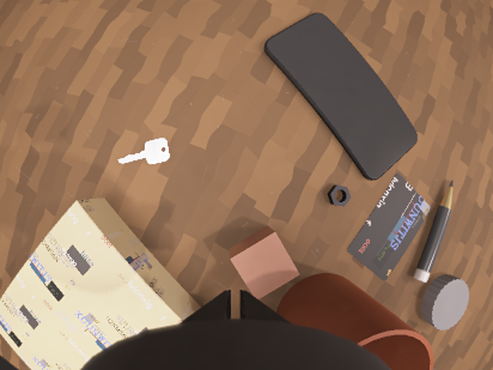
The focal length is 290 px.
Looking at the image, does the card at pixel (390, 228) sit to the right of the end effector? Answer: yes
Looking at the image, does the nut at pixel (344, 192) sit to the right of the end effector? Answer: yes
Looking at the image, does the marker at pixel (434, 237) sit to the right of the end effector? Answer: yes
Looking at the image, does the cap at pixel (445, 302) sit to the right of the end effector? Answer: yes
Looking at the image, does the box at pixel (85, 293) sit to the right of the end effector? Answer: no
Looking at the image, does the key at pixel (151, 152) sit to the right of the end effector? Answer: no
